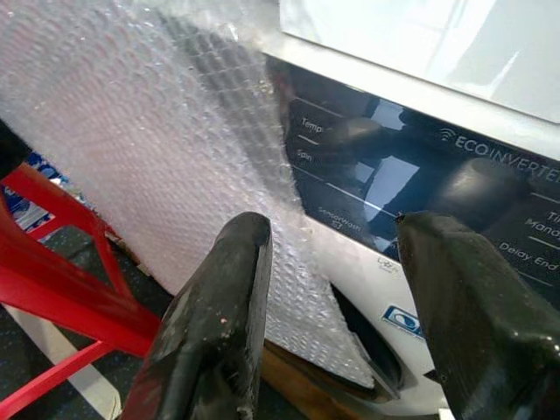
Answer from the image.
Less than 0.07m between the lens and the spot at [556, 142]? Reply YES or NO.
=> NO
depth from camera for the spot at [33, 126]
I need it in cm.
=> Roughly 27.4cm from the viewpoint.
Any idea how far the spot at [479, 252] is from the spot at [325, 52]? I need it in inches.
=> Close to 4.6in.
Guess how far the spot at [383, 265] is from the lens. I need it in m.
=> Somewhere near 0.214m.
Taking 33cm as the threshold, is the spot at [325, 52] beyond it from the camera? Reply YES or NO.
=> NO
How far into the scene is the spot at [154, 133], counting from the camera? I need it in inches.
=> The spot at [154, 133] sits about 7.2in away.
